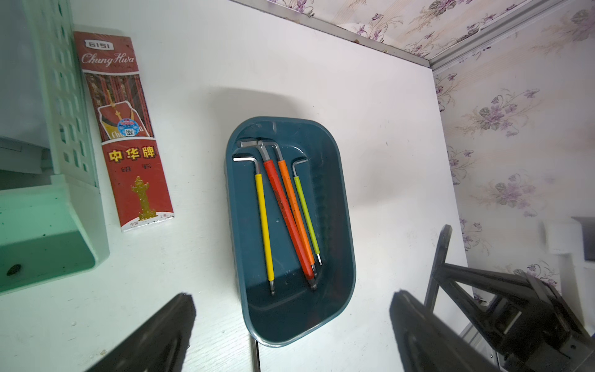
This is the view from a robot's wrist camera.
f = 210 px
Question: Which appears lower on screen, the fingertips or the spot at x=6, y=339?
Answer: the spot at x=6, y=339

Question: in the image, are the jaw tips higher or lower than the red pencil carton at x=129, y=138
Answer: lower

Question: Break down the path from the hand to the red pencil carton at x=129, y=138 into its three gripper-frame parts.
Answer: left by 0.174 m, then up by 0.028 m, then forward by 0.154 m

